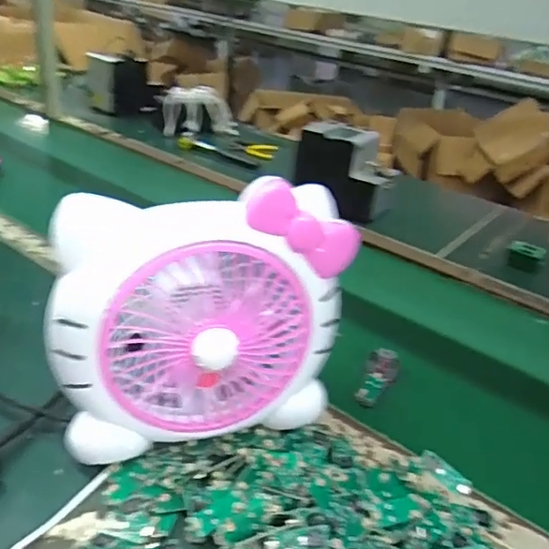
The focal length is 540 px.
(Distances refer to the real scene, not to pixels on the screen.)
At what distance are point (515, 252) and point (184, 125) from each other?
880 millimetres

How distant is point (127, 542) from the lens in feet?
1.44

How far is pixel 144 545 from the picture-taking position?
1.421ft

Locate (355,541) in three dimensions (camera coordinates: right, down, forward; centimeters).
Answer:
(6.6, 21.9, 44.3)

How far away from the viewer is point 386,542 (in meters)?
0.45

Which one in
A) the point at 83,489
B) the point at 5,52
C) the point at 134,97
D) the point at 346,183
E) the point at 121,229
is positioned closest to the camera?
the point at 121,229

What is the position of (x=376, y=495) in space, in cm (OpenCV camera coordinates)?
(9.2, 20.0, 48.9)

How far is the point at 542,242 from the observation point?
43.78 inches

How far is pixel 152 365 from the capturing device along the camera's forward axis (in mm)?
490

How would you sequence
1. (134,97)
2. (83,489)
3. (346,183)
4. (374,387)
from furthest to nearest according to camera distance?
(134,97)
(346,183)
(374,387)
(83,489)

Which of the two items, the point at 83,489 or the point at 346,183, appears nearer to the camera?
the point at 83,489

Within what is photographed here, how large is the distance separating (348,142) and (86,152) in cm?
67.0

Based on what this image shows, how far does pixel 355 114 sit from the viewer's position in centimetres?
277.2

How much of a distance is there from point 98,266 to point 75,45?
6.891ft

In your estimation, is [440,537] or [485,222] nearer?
[440,537]

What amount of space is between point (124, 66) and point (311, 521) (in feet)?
4.40

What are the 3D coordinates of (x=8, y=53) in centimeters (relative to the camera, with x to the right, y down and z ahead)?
(-83.2, -69.1, 169.3)

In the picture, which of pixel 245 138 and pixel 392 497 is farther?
pixel 245 138

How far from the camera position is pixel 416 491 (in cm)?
50.3

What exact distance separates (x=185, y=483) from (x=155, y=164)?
0.89 meters

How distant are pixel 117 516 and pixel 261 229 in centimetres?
27.6

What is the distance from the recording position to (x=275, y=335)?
496 mm

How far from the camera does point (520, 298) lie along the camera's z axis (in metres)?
0.90
